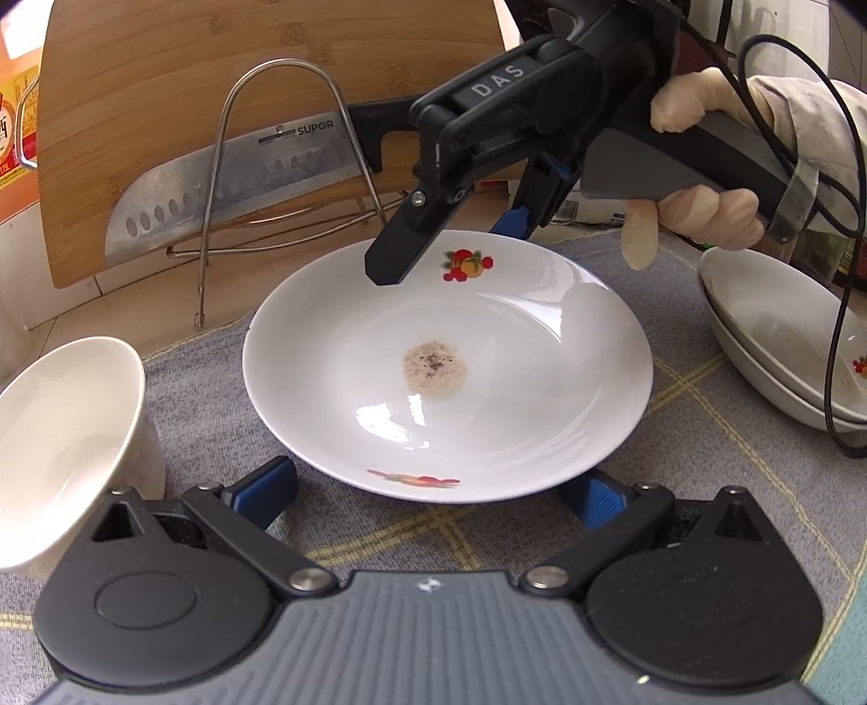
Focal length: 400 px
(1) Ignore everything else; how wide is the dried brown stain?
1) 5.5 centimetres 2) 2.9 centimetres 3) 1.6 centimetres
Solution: 2
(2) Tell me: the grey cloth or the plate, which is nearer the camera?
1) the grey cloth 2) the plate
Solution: 1
